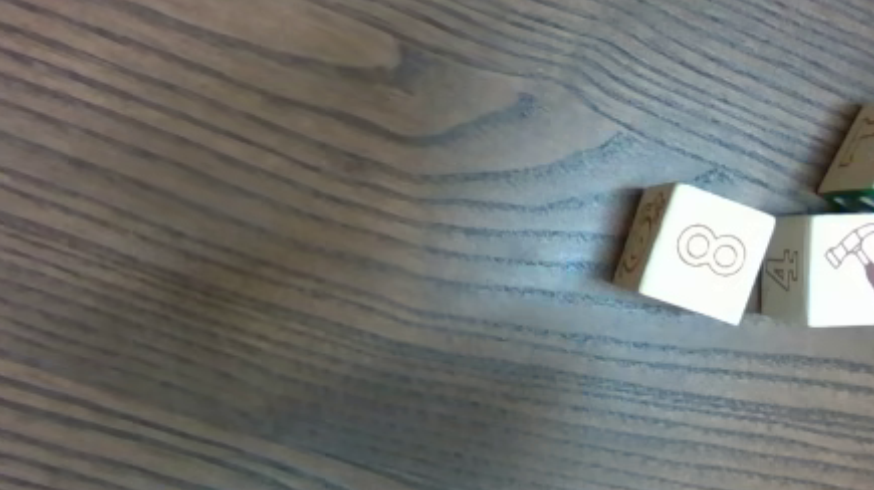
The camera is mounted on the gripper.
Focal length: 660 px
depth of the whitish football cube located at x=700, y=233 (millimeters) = 170
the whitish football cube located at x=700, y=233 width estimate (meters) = 0.036
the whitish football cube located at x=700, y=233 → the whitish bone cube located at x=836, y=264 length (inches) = 1.6
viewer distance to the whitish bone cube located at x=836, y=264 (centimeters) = 17.8
